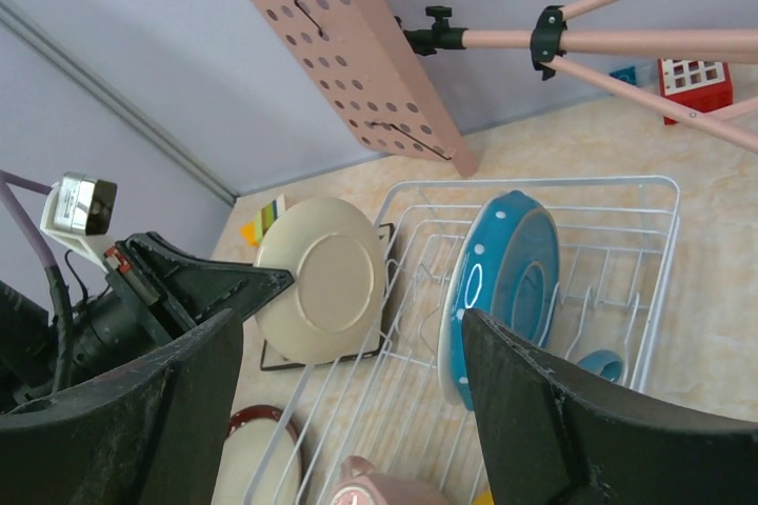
Robot, how far forward along the gripper's pointing direction is the dish rack at x=368, y=410 from your fingertips, in metres?
0.13 metres
Along the approach direction, how far must the gripper still advance to reach the glazed blue polka-dot plate at x=504, y=276, in metres?
0.12 metres
I need the distance between the fingertips and the pink cup at x=368, y=484. In metres, please.
0.26 metres
left or right to line up w/ the glazed blue polka-dot plate at x=504, y=276?
Right
